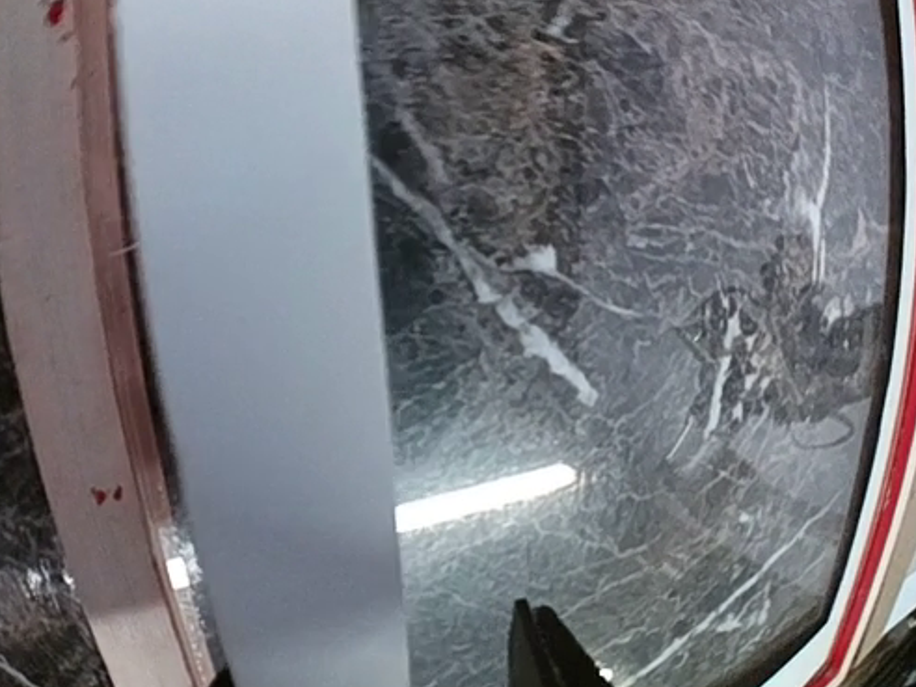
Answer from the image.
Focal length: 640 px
Robot, how far are your fingertips from the bare marble at pixel (628, 66)? -> 5.3 inches
